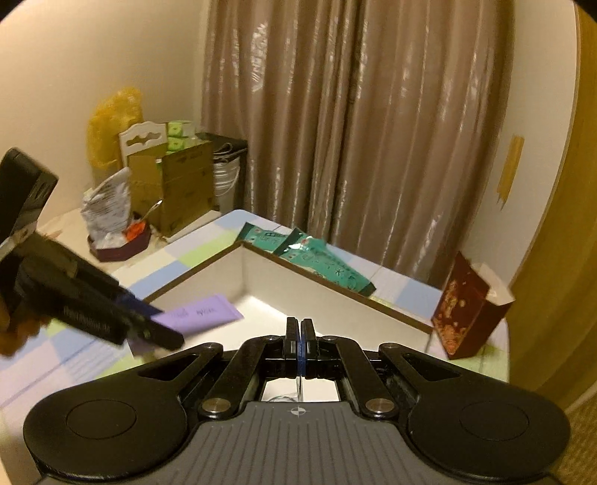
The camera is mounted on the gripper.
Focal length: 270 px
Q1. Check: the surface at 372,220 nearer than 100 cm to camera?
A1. No

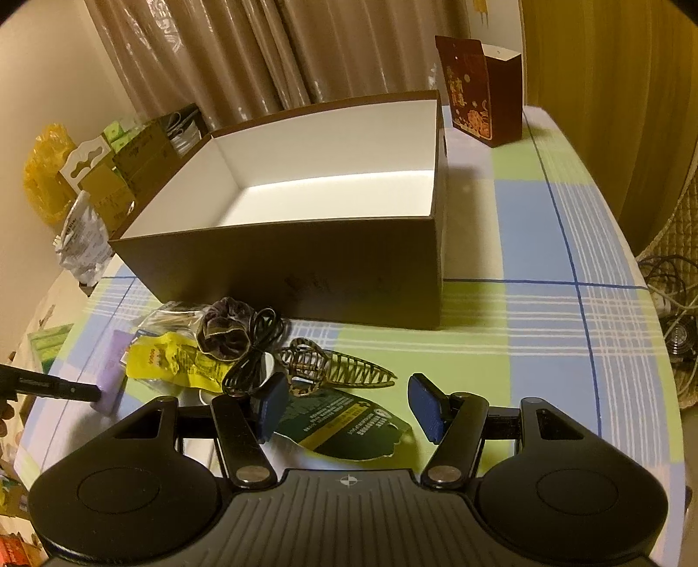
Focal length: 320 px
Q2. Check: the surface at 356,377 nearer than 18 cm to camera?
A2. No

